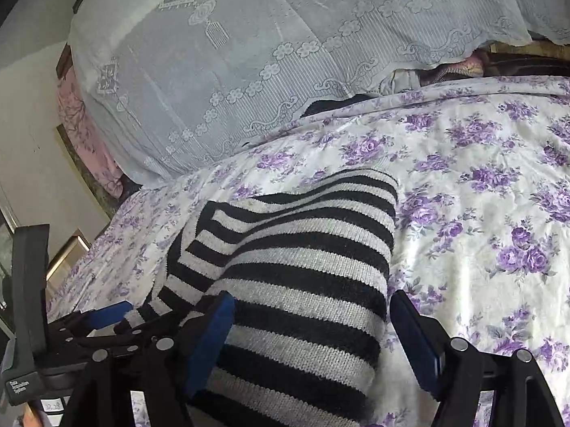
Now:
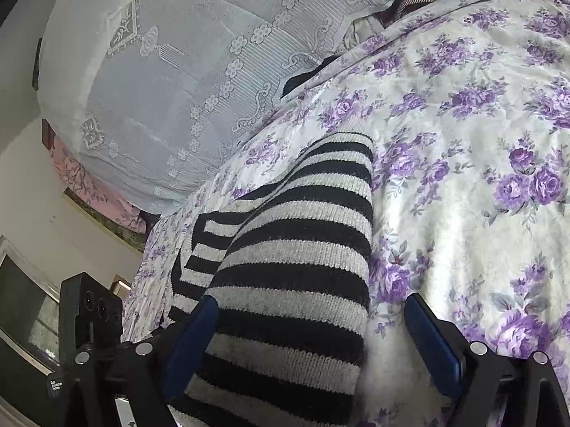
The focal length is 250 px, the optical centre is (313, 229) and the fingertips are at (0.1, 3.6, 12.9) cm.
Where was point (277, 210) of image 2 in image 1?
[315, 222]
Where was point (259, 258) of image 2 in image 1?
[296, 262]
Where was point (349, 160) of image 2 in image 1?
[382, 197]
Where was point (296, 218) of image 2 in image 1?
[337, 235]
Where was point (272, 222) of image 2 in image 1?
[310, 232]
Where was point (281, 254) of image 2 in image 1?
[321, 264]
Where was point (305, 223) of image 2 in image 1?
[345, 241]
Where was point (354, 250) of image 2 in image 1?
[382, 275]
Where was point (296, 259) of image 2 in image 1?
[335, 271]
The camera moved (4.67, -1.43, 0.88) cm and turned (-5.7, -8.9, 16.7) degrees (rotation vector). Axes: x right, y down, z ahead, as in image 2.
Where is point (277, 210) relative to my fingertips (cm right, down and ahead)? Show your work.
In image 1: (315, 222)
Lens distortion: small
Without the rotation = (315, 222) rotated by (5.7, 8.9, -16.7) degrees = (348, 191)
Disparity in x = 348 - 277 = 71 px
Pixels from centre = 348 - 313 = 35 px
Depth = (focal length * move right - pixels from centre * move ahead) / disparity = (250 * 4.67 - 35 * 0.88) / 71 = (1167.5 - 30.8) / 71 = 1136.7 / 71 = 16.0 cm
Right of the camera = (x - centre x) * depth / focal length = (277 - 313) * 16.0 / 250 = -2.3 cm
Down from the camera = (y - centre y) * depth / focal length = (210 - 229) * 16.0 / 250 = -1.2 cm
From the fingertips = (right, down, depth) - fingertips = (-2.3, -1.2, 16.0) - (0.1, 3.6, 12.9) = (-2.4, -4.8, 3.1) cm
Would the fingertips close on that exact spot? no
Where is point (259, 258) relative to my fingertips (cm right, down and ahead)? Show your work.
In image 1: (296, 262)
Lens distortion: small
Without the rotation = (296, 262) rotated by (5.7, 8.9, -16.7) degrees = (341, 235)
Disparity in x = 341 - 259 = 82 px
Pixels from centre = 341 - 313 = 28 px
Depth = (focal length * move right - pixels from centre * move ahead) / disparity = (250 * 4.67 - 28 * 0.88) / 82 = (1167.5 - 24.64) / 82 = 1142.86 / 82 = 13.9 cm
Right of the camera = (x - centre x) * depth / focal length = (259 - 313) * 13.9 / 250 = -3.0 cm
Down from the camera = (y - centre y) * depth / focal length = (258 - 229) * 13.9 / 250 = 1.6 cm
From the fingertips = (right, down, depth) - fingertips = (-3.0, 1.6, 13.9) - (0.1, 3.6, 12.9) = (-3.1, -2.0, 1.0) cm
Would the fingertips close on that exact spot? no
